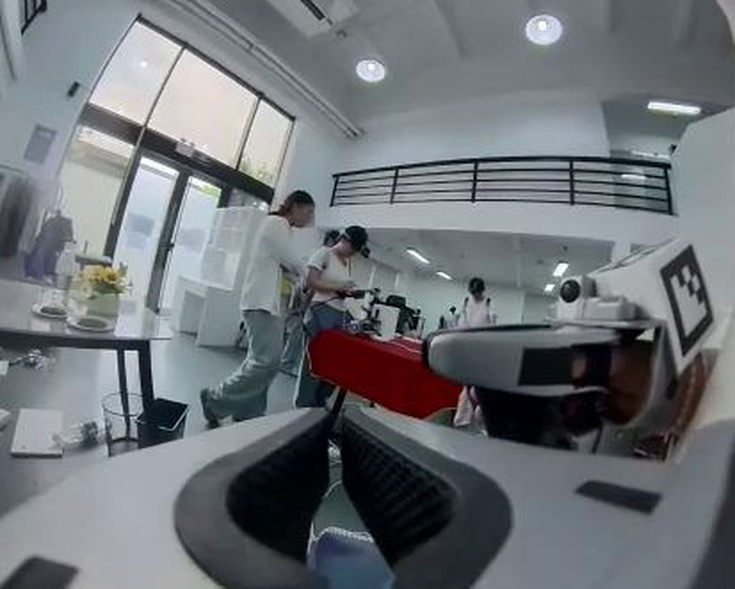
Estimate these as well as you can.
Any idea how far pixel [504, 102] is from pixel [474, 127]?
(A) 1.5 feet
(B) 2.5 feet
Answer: B
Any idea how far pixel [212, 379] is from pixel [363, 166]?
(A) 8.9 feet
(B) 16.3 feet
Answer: B
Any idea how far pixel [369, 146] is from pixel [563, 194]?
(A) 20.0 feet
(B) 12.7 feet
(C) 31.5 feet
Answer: B
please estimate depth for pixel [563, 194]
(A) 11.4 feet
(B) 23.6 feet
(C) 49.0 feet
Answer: A
